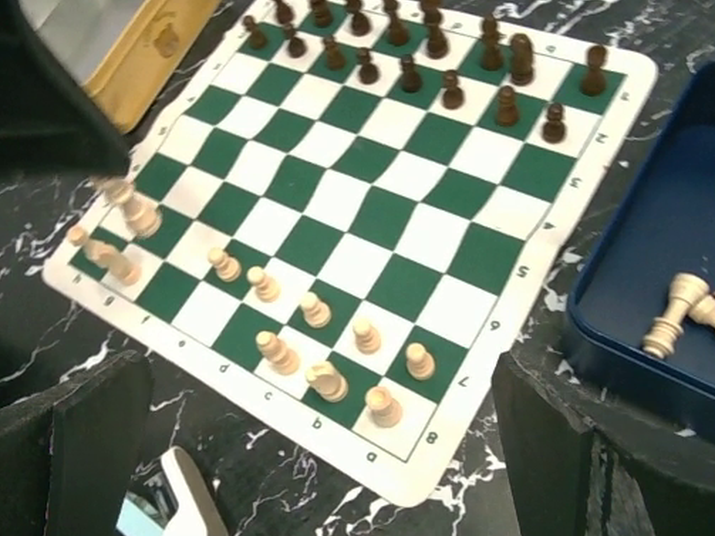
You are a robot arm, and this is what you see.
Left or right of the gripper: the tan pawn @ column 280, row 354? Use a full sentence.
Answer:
To bring the tool in line with the tan pawn @ column 280, row 354, nudge it left.
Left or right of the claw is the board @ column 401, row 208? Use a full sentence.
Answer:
For alignment with the board @ column 401, row 208, the direction of travel is right.
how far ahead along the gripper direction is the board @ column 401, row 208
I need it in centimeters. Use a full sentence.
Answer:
The forward offset of the board @ column 401, row 208 from the gripper's fingertips along the tool axis is 22.2 centimeters.
